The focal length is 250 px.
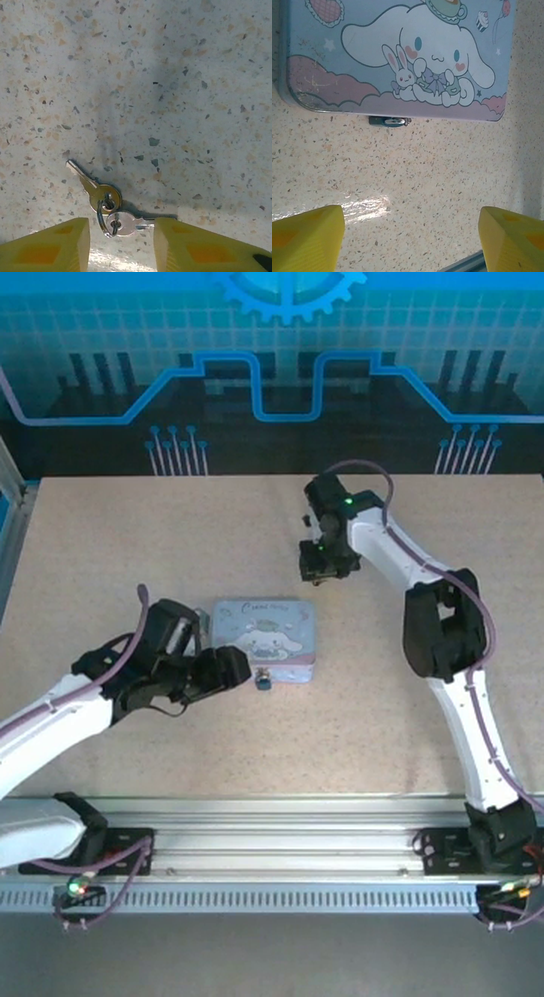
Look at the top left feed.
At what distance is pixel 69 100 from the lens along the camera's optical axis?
0.102m

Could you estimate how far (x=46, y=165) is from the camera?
0.354ft

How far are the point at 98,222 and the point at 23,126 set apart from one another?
54 mm

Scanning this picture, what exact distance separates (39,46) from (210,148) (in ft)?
0.267

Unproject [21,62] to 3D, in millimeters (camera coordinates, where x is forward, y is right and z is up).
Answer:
(101, -49, 31)

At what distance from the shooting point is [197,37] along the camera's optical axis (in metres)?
0.093

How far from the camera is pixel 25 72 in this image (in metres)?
0.101

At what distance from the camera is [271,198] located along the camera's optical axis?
0.102 metres

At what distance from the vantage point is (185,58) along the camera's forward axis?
0.095m

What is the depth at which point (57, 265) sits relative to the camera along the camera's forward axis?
5.9cm

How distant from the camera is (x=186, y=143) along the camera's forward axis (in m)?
0.101

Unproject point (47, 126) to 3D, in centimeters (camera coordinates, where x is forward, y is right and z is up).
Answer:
(10.5, -3.9, 0.4)

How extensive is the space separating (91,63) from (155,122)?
1.39 inches

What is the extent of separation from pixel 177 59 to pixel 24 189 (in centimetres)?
8.8

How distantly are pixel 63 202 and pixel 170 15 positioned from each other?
3.57 inches

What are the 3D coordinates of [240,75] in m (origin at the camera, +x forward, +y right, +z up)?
(0.095, 0.039, 0.023)

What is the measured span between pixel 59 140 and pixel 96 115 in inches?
0.79

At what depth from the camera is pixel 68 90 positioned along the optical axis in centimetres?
10.1
